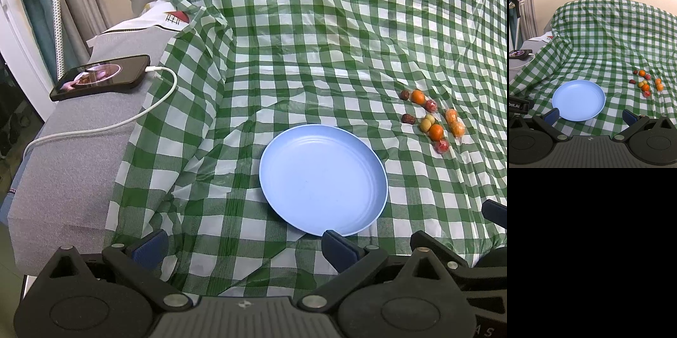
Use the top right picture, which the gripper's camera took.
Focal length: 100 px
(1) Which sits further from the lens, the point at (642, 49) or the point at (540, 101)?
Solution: point at (642, 49)
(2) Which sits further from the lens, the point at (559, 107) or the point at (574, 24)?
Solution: point at (574, 24)
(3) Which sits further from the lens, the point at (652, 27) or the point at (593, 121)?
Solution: point at (652, 27)
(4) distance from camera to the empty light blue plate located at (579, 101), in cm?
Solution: 36.5
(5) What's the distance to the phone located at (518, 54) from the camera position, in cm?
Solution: 33.9
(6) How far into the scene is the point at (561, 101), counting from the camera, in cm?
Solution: 35.3
